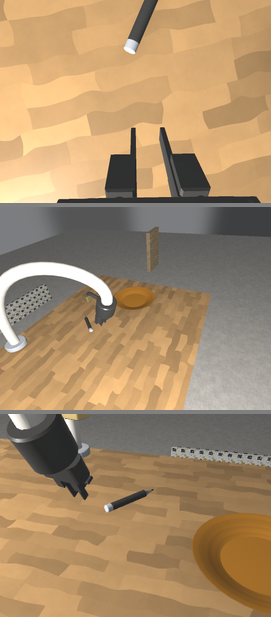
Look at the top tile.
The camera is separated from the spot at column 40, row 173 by 0.219 m.
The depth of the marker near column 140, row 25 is 0.203 m.
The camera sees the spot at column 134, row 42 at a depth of 0.203 m.
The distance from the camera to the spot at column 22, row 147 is 0.218 m.
